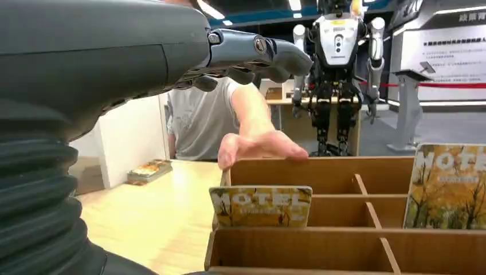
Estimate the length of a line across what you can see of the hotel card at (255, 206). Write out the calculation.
Real size ≈ 5.6 cm
Opposite edges: (213, 206), (309, 206)
Size in the image = 309 - 213 = 96 px
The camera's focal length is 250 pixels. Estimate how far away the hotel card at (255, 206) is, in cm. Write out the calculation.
Distance = focal length * real size / size in the image = 250 * 5.6 / 96 = 14.6 cm
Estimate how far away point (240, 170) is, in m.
0.216
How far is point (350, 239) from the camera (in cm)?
15.0
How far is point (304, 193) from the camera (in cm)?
13.6
